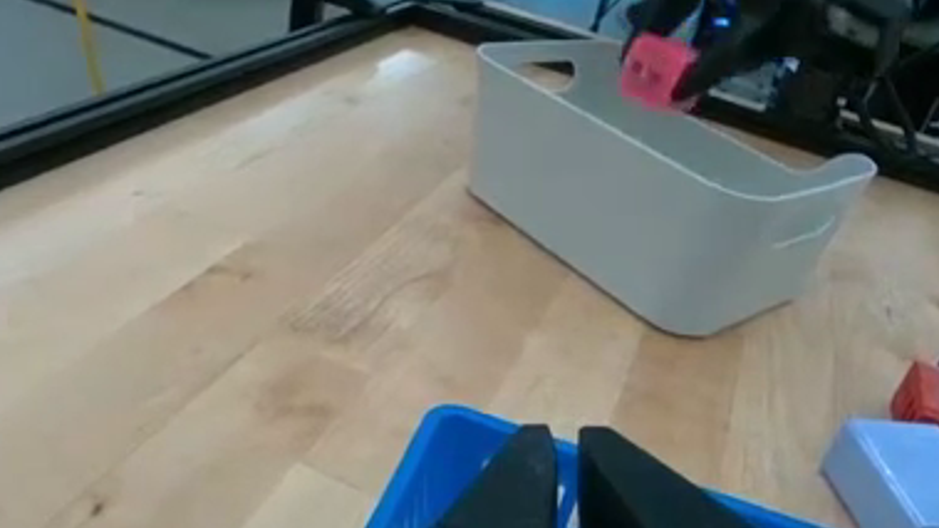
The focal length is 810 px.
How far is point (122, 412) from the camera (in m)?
0.286
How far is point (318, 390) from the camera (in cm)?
31.7
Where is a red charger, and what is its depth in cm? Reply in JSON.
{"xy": [655, 68], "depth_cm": 44.4}
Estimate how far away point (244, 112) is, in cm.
51.9
